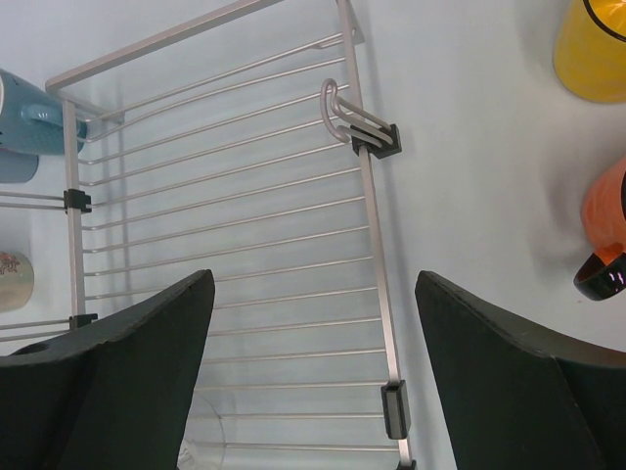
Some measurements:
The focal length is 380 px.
| the orange mug at (606, 230) camera depth (centimetres) | 24.1 |
| the point at (166, 183) observed depth (centimetres) | 41.9 |
| camera depth of the point at (104, 39) (centimetres) | 46.9 |
| the point at (117, 30) to the orange mug at (606, 230) straight line (centimetres) | 54.3 |
